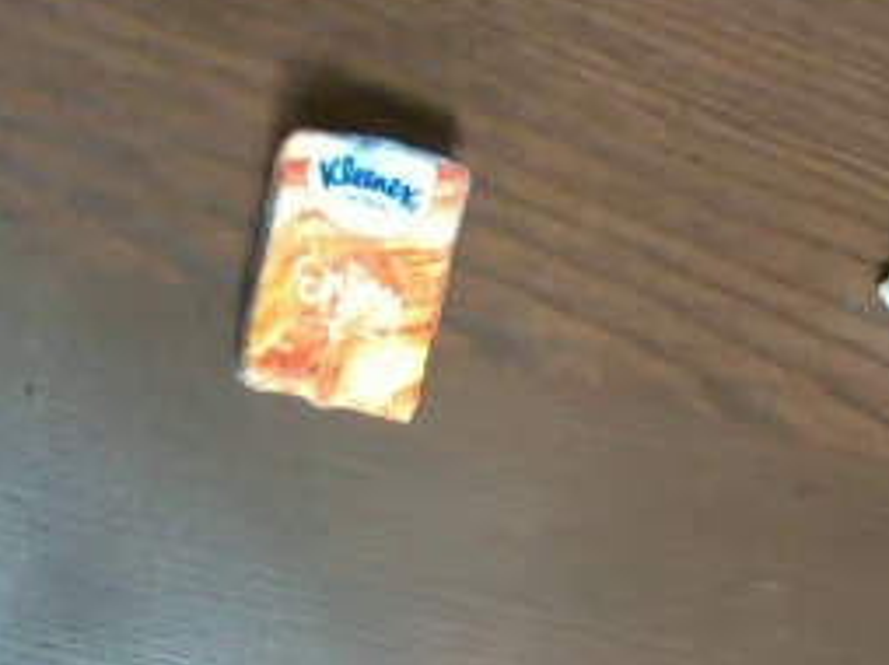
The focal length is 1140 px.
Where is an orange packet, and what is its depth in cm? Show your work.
Pixel: (372, 197)
Edges: (321, 402), (379, 139)
Apparent size = sqrt((379 - 321)^2 + (402 - 139)^2) = 269 px
True size ≈ 7.4 cm
Distance = focal length * true size / apparent size = 1140 * 7.4 / 269 = 31.4 cm
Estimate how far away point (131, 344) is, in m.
0.336
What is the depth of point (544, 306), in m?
0.359
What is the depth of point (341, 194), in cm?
30.9
